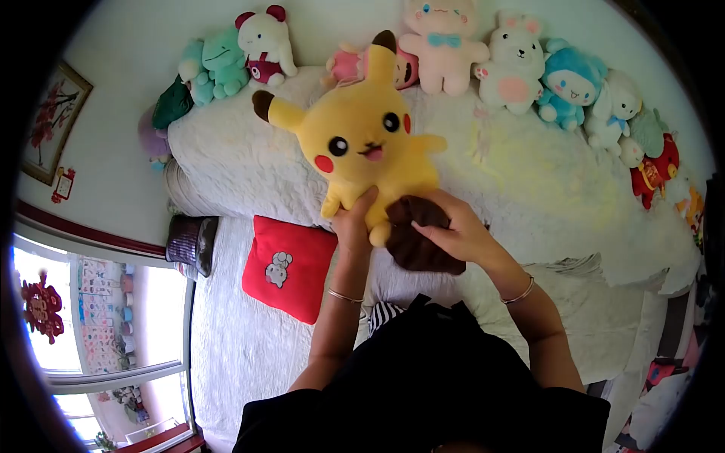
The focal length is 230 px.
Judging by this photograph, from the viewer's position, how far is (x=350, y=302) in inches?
14.28

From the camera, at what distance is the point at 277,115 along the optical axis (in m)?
0.253

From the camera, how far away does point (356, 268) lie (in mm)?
350

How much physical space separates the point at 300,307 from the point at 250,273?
0.270 metres

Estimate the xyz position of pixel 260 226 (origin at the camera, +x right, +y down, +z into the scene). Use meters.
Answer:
(-0.459, -0.025, 0.906)

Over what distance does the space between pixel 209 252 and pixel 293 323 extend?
586 mm

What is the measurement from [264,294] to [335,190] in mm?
733

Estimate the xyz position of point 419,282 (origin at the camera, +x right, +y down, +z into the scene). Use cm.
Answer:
(19.4, 19.9, 87.9)

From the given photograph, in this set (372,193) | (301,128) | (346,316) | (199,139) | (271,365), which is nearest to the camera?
(301,128)

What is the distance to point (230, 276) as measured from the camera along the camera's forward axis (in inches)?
37.93

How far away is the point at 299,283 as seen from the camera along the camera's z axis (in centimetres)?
81.5

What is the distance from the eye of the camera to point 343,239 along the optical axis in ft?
1.113

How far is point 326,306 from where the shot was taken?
1.230ft

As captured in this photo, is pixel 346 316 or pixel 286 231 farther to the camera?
pixel 286 231

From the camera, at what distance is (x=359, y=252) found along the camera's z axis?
0.343 meters

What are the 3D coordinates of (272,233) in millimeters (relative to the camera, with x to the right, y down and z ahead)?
(-390, 5, 879)

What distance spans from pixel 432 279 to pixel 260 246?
0.712 metres

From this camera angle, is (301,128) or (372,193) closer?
(301,128)

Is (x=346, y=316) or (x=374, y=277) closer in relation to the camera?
(x=346, y=316)

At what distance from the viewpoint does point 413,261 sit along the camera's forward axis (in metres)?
0.315

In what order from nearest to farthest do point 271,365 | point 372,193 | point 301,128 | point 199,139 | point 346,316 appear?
point 301,128 → point 372,193 → point 346,316 → point 199,139 → point 271,365

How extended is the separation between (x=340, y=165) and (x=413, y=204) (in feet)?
0.325

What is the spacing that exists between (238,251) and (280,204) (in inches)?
17.23
